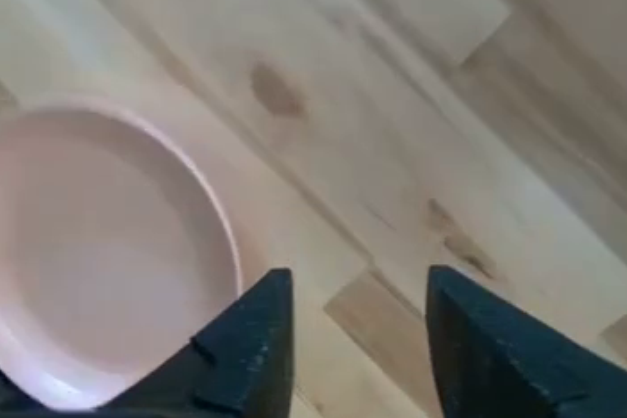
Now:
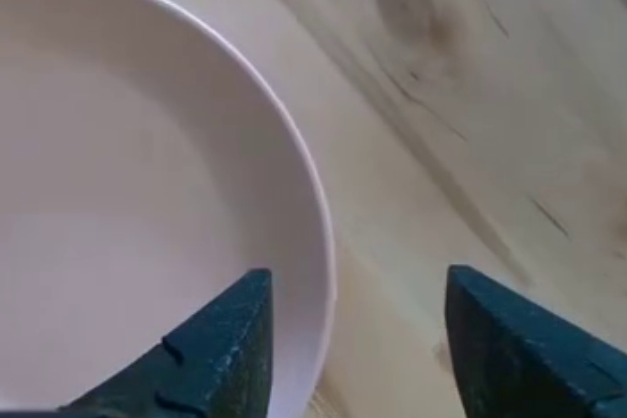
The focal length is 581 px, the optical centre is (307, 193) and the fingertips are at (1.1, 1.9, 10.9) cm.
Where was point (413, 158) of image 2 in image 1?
[290, 186]
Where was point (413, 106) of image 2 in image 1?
[286, 155]
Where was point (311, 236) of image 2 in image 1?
[223, 241]
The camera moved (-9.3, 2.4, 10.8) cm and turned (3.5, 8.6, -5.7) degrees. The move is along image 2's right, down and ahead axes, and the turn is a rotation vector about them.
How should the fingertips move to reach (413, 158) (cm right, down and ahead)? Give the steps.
Match in image 1: (290, 186)
Lens distortion: small
Without the rotation = (290, 186) rotated by (-3.5, -8.6, 5.7) degrees = (201, 216)
Parallax in x = 201 - 413 = -212 px
Pixels from centre = 201 - 307 = -106 px
Depth = (focal length × move right - pixels from centre × move ahead) / parallax = (581 × (-9.3) - (-106) × 10.8) / (-212) = (-5403.3 - (-1144.8)) / (-212) = -4258.5 / (-212) = 20.1 cm
Right of the camera = (x - centre x) × depth / focal length = (413 - 307) × 20.1 / 581 = 3.7 cm
Down from the camera = (y - centre y) × depth / focal length = (158 - 193) × 20.1 / 581 = -1.2 cm
Offset = (right, down, depth) - fingertips = (3.7, -1.2, 20.1) - (1.1, 1.9, 10.9) = (2.6, -3.1, 9.2) cm
Would the fingertips close on that exact spot? no
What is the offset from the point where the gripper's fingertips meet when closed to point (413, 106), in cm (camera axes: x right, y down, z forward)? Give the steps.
Match in image 1: (286, 155)
Lens distortion: small
Without the rotation = (286, 155) rotated by (-3.5, -8.6, 5.7) degrees = (200, 184)
Parallax in x = 200 - 413 = -213 px
Pixels from centre = 200 - 307 = -107 px
Depth = (focal length × move right - pixels from centre × move ahead) / parallax = (581 × (-9.3) - (-107) × 10.8) / (-213) = (-5403.3 - (-1155.6)) / (-213) = -4247.7 / (-213) = 19.9 cm
Right of the camera = (x - centre x) × depth / focal length = (413 - 307) × 19.9 / 581 = 3.6 cm
Down from the camera = (y - centre y) × depth / focal length = (106 - 193) × 19.9 / 581 = -3.0 cm
Offset = (right, down, depth) - fingertips = (3.6, -3.0, 19.9) - (1.1, 1.9, 10.9) = (2.5, -4.9, 9.0) cm
Would the fingertips close on that exact spot? no
